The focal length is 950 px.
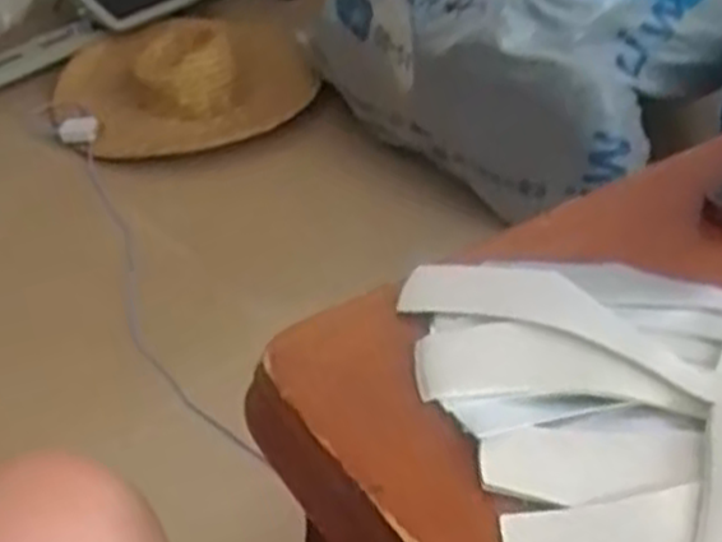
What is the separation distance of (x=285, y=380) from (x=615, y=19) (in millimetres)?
804

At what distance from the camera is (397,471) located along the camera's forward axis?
0.449 metres

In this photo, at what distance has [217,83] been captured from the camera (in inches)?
56.50

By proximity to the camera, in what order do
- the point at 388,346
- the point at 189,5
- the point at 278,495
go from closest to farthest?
the point at 388,346, the point at 278,495, the point at 189,5

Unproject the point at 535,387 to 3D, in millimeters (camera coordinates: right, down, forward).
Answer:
(87, 59, 483)

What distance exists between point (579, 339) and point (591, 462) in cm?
7.4

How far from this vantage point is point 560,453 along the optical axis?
1.494 ft

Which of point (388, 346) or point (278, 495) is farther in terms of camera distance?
point (278, 495)

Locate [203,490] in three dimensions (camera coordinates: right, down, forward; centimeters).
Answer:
(-16.1, 22.5, 95.1)

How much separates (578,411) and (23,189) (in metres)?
1.118

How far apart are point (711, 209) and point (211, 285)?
2.991ft

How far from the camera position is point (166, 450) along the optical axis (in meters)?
0.949

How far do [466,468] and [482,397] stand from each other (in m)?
0.042

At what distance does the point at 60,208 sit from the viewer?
1433 mm

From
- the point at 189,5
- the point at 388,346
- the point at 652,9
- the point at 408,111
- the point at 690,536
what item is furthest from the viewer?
the point at 189,5

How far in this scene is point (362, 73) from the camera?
134.5 centimetres

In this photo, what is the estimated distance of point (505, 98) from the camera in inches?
46.65

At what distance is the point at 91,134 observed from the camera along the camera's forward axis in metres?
1.382

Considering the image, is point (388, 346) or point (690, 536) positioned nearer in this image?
point (690, 536)

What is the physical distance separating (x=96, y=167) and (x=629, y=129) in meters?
0.751

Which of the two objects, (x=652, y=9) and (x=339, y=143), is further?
(x=339, y=143)

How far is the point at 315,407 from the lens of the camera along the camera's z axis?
47.9cm

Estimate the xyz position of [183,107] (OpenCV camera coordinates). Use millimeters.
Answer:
(-275, -252, 1463)
